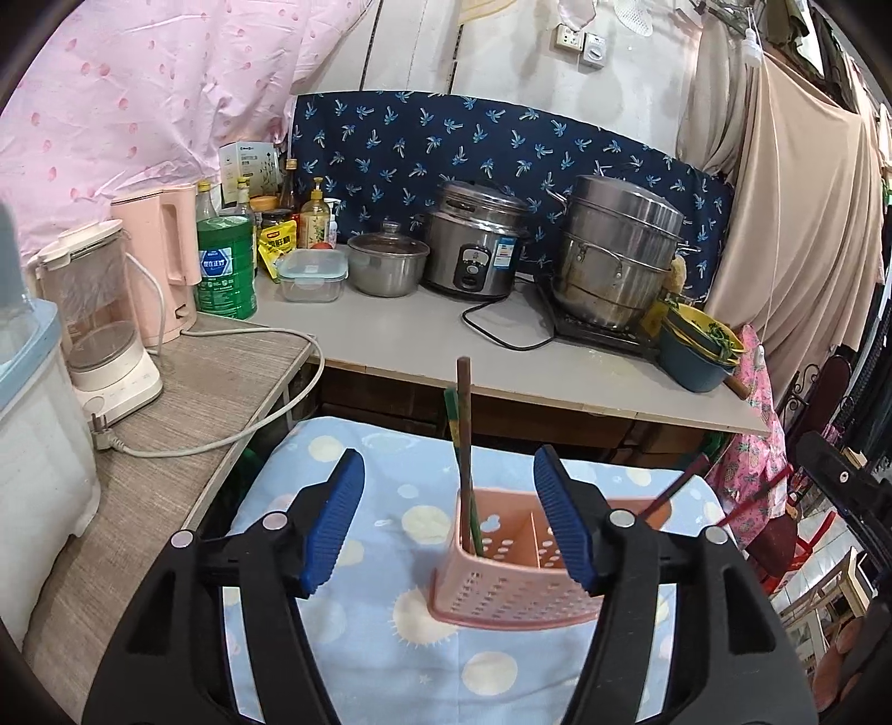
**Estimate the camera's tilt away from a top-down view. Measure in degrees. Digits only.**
58

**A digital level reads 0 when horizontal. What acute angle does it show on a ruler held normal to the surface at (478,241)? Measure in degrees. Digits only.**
6

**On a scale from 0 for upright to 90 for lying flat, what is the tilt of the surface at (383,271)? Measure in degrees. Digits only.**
6

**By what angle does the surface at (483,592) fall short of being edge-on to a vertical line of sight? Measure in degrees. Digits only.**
0

